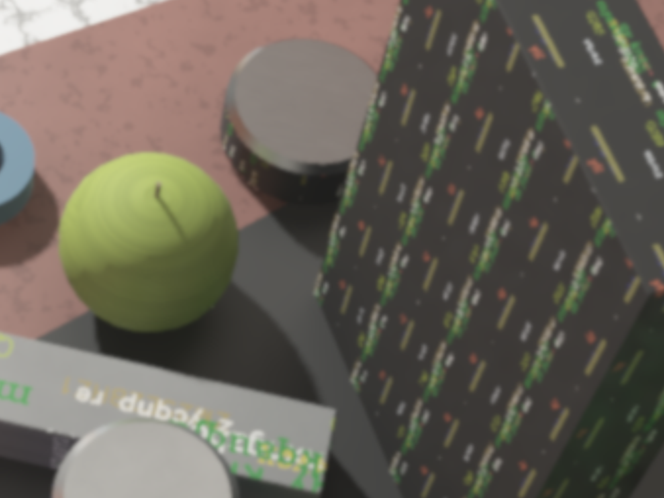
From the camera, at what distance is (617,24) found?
0.734 meters

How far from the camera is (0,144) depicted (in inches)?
39.18

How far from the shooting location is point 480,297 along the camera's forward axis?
2.642 ft

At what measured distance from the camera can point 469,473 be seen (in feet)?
2.822

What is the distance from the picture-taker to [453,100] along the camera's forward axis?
2.583 feet

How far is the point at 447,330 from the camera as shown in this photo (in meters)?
0.846

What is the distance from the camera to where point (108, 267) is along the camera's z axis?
91.8 centimetres
